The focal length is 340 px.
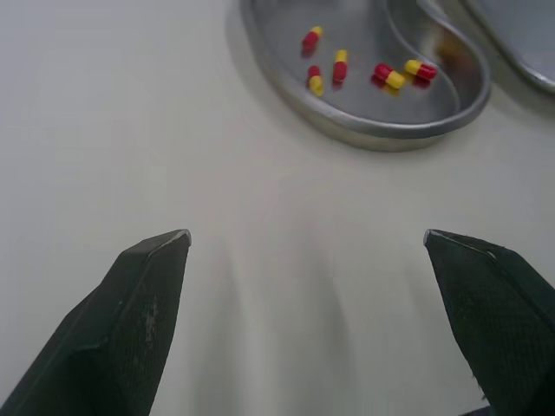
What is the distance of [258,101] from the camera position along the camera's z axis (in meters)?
0.181

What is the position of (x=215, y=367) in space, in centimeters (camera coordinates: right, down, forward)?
(-2.4, 5.7, 12.2)

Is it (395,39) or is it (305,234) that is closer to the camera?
(305,234)

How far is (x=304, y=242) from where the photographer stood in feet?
0.478

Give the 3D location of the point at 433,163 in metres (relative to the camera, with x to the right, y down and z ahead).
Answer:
(0.075, -0.023, 0.170)

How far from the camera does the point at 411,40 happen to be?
8.05 inches

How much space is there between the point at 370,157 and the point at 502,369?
117 mm

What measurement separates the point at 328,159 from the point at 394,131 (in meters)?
0.033

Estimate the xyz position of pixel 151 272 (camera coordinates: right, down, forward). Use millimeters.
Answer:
(-28, 14, 72)

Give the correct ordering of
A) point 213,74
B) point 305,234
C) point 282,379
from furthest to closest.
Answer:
1. point 213,74
2. point 305,234
3. point 282,379

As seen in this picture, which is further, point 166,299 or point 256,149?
point 256,149

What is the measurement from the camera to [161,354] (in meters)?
0.077

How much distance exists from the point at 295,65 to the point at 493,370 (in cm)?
17.6

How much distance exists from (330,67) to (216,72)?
0.218 ft

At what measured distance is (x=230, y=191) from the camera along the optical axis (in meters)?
0.154

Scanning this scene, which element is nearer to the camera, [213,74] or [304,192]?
[304,192]

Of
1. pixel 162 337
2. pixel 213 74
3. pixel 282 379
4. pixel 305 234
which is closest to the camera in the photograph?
pixel 162 337

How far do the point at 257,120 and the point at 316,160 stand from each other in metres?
0.038

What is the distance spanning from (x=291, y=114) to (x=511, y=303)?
0.451 feet

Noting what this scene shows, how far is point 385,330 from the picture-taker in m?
0.131

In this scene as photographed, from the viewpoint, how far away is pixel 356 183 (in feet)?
0.529

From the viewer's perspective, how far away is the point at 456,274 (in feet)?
0.283

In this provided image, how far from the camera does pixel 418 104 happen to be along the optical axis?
184 millimetres
